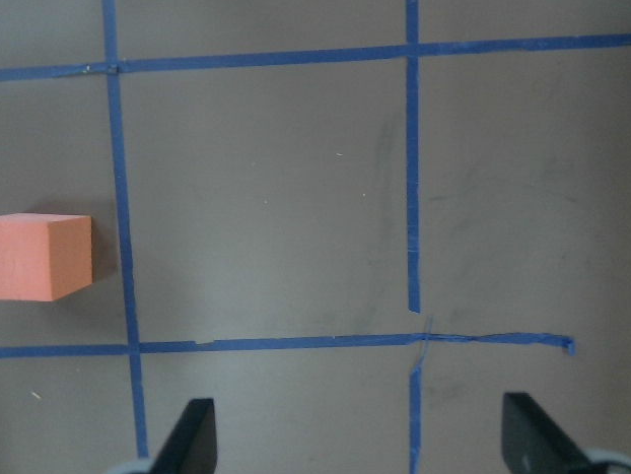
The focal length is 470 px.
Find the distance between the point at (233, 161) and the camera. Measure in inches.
15.3 inches
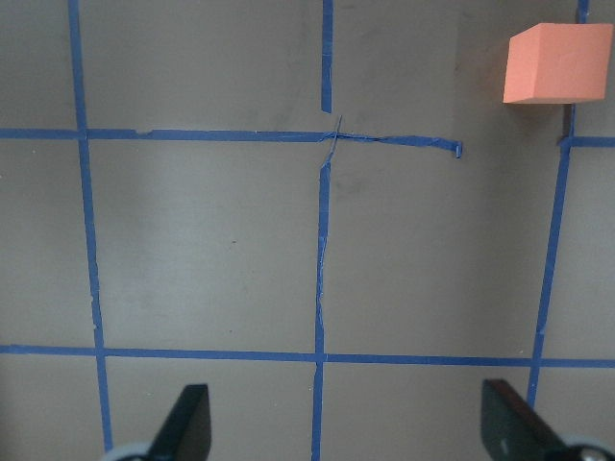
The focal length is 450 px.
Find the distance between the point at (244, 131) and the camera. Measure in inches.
17.3 inches
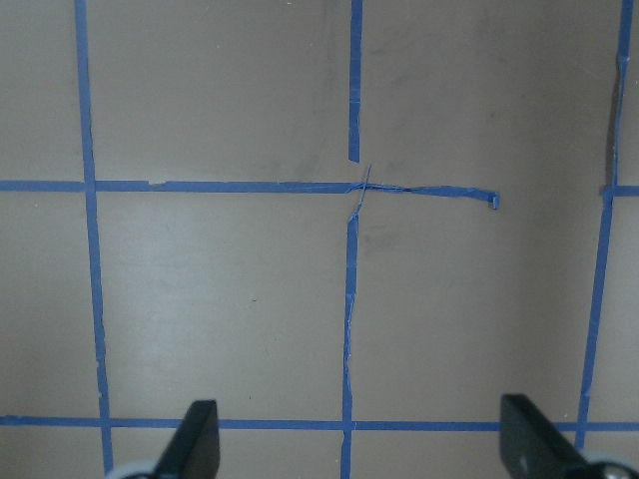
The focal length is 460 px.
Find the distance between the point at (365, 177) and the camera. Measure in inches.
16.8 inches
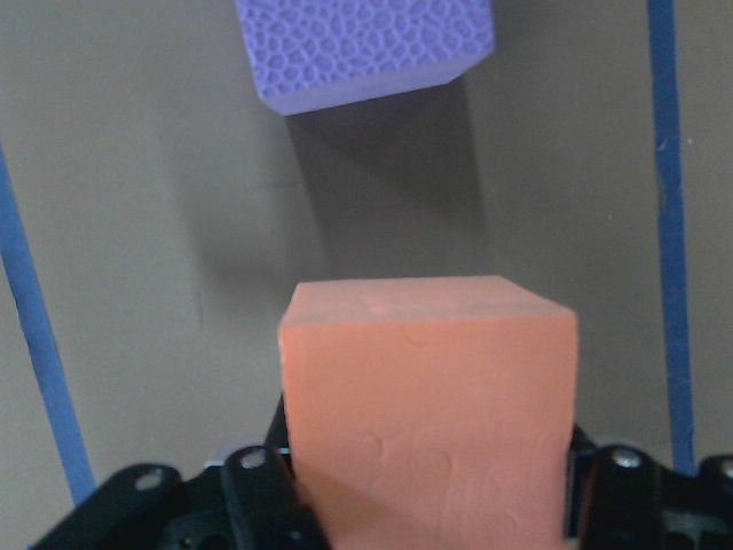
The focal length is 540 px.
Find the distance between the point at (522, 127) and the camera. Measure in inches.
7.6 inches
